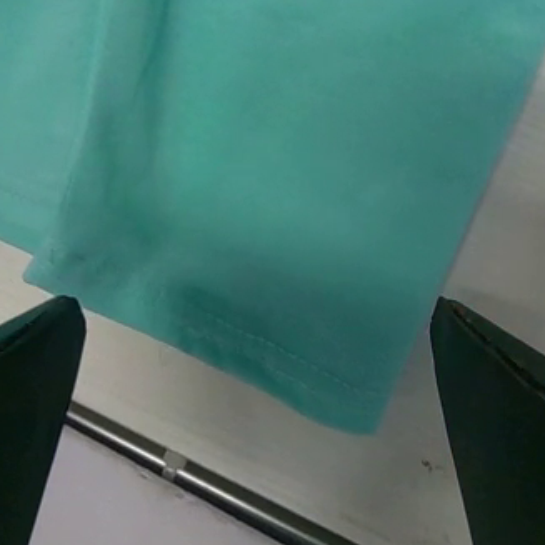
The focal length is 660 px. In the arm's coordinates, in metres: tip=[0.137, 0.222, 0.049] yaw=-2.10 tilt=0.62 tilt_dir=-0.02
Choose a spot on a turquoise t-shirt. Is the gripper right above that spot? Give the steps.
Turquoise t-shirt: pixel (219, 70)
Going straight down, the gripper lands at: (303, 261)
Error right in the picture ≈ -0.025 m
Error up in the picture ≈ 0.050 m
Picture right, in the arm's axes = (cos(yaw), sin(yaw)) = (cos(-2.10), sin(-2.10)) = (-0.505, -0.863)
Picture up, in the arm's axes = (-sin(yaw), cos(yaw)) = (0.863, -0.505)
Move = error right × picture right + error up × picture up = -0.025 × (-0.505, -0.863) + 0.050 × (0.863, -0.505) = (0.056, -0.004) m
New position = tip + move = (0.137, 0.222) + (0.056, -0.004) = (0.193, 0.218) m
Distance to move = √(0.056² + (-0.004)²) = 0.056 m
Lined up (within 0.02 m)? 0.056 ≥ 0.02, so no
